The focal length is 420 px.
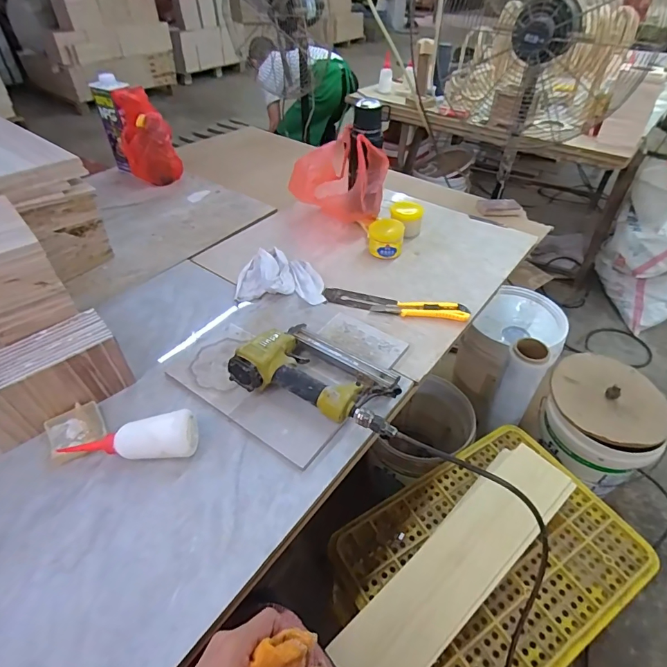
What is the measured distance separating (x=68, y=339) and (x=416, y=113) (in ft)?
5.32

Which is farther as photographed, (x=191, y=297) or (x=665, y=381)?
(x=665, y=381)

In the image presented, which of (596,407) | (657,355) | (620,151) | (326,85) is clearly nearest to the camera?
(596,407)

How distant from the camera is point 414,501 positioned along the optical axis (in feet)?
3.10

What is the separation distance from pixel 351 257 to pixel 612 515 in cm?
82.5

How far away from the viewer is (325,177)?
984 mm

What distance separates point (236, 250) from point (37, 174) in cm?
40.9

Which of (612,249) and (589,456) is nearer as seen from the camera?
(589,456)

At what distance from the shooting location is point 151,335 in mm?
780

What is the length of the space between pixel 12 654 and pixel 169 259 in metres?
0.74

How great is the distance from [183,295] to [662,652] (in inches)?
54.35

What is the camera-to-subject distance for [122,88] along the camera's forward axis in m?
1.14

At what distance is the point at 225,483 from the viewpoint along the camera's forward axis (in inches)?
22.39

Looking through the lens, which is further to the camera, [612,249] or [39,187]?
[612,249]

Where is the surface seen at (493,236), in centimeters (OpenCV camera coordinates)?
(39.6, -24.0, 103.2)

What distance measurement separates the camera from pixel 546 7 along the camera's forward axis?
1010 mm

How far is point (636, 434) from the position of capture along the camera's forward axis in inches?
42.46

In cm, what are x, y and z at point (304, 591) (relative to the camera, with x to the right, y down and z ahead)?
(-7.7, 67.8, 109.7)

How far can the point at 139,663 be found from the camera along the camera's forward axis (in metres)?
0.42

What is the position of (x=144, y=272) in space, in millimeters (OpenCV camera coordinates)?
(-423, -136, 937)

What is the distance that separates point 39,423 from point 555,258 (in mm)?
2165

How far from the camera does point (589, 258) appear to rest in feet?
6.33

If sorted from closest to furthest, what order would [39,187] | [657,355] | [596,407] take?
[39,187], [596,407], [657,355]
